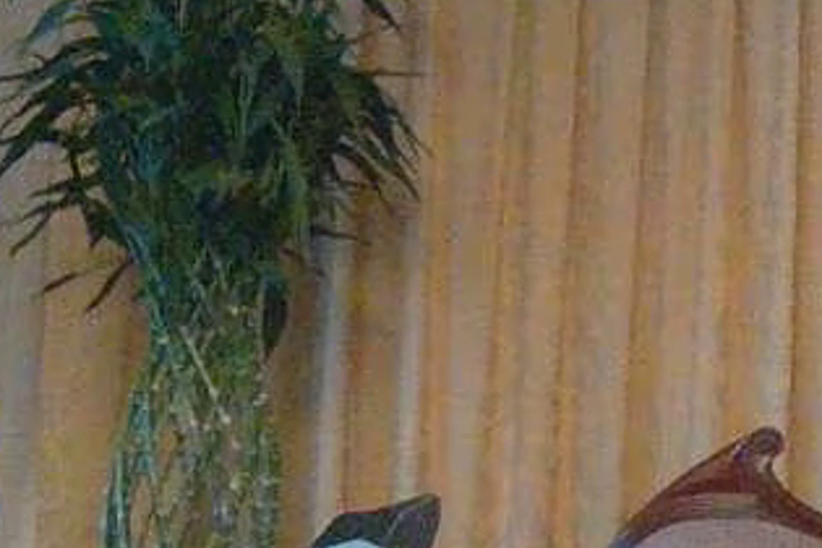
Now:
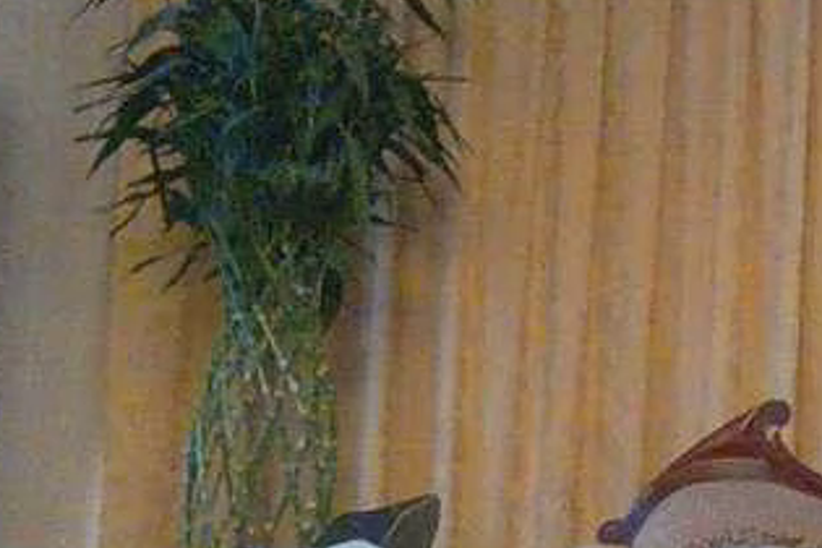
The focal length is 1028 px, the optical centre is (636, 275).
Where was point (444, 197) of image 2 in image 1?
[402, 206]
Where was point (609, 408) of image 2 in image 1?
[585, 435]
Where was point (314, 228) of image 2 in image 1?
[251, 240]
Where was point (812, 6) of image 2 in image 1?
out of view
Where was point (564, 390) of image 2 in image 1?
[536, 416]
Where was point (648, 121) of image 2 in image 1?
[625, 122]
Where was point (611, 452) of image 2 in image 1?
[588, 484]
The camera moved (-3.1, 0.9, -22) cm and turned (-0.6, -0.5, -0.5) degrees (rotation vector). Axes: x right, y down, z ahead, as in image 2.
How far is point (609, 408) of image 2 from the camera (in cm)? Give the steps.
In image 1: (585, 435)
Lens distortion: small
Without the rotation = (585, 435) rotated by (0.6, 0.5, 0.5) degrees = (593, 424)
Disparity in x = 593 − 609 = -16 px
Pixels from centre = 593 − 636 = -43 px
Depth = (focal length × move right − pixels from centre × move ahead) / disparity = (1028 × (-3.1) − (-43) × (-22)) / (-16) = (-3186.8 − 946) / (-16) = -4132.8 / (-16) = 258.3 cm
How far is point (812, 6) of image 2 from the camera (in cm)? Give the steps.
In image 1: out of view, so can't triangulate
Depth ≈ 264.1 cm
